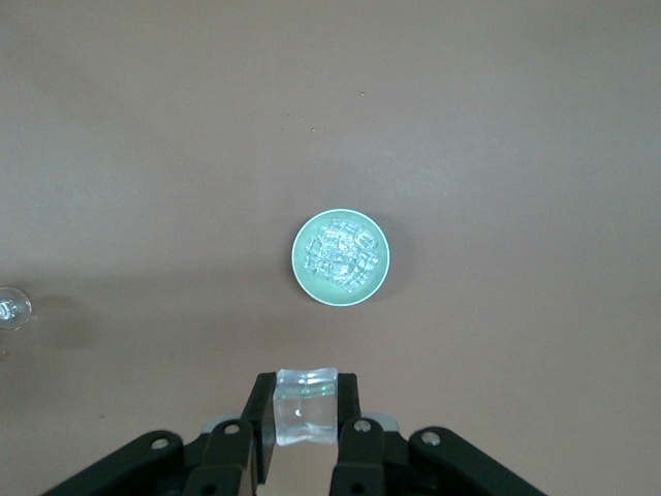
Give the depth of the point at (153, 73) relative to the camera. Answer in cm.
Its depth is about 58 cm.

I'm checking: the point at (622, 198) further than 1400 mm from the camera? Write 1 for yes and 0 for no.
0

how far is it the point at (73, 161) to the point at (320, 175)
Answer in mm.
Approximately 372 mm.

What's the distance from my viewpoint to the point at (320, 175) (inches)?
Its depth is about 23 in.

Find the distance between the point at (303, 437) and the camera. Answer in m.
Estimated at 0.15 m.

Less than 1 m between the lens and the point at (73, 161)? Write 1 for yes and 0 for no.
1

